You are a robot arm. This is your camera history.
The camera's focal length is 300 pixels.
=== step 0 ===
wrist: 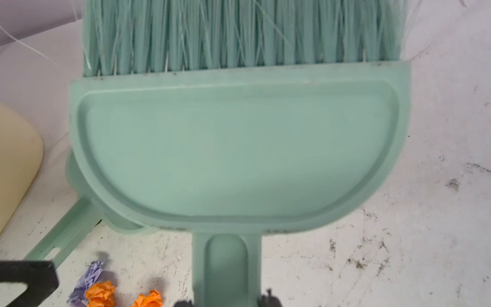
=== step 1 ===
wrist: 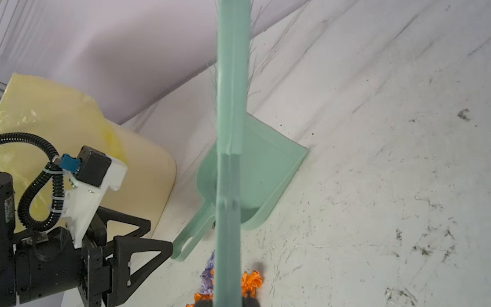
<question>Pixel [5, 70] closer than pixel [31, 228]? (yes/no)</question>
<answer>no</answer>
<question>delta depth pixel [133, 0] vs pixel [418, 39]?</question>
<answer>by 6.5 inches</answer>
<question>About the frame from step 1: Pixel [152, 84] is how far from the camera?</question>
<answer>Close to 26.2 inches.</answer>
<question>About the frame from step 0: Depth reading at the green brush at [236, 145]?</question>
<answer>The depth is 3.9 inches.</answer>
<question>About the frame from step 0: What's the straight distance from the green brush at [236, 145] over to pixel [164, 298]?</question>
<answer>My estimate is 8.2 inches.</answer>
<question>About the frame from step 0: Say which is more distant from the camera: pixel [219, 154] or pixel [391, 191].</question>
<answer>It would be pixel [391, 191].</answer>
